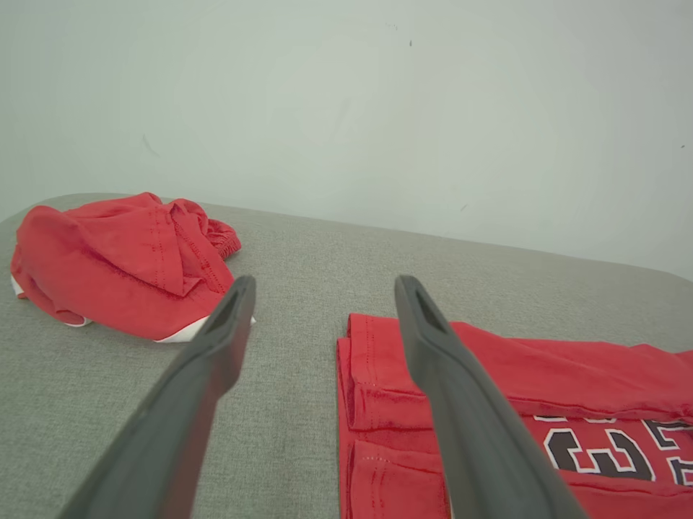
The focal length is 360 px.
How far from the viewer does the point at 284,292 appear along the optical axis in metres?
0.303

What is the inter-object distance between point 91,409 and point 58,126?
1.774 feet

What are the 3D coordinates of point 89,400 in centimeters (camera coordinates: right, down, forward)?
(-15.1, 8.4, 19.4)

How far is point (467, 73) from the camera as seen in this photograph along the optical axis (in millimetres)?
547

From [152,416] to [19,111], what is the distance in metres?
0.699

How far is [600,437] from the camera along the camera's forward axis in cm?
25.3

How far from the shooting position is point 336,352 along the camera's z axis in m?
0.261

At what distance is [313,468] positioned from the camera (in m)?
0.196

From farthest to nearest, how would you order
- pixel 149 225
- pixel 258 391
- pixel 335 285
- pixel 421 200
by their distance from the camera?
pixel 421 200 > pixel 335 285 > pixel 149 225 > pixel 258 391

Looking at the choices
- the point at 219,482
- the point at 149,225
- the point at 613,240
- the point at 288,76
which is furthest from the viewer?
the point at 613,240

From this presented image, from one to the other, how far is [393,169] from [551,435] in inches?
18.22

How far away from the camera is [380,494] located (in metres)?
0.186

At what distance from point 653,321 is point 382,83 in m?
0.468

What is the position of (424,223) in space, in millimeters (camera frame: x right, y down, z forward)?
(143, -69, 677)

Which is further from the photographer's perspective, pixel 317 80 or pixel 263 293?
pixel 317 80

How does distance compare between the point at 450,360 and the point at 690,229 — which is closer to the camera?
the point at 450,360

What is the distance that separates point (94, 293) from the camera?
0.690 feet

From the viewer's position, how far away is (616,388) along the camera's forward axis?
0.273 meters

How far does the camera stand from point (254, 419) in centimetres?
20.8

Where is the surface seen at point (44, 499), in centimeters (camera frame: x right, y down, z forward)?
(-14.5, 11.7, 15.4)

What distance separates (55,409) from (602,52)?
0.787m

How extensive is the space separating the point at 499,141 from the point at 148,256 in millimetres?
576

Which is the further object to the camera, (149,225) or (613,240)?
(613,240)
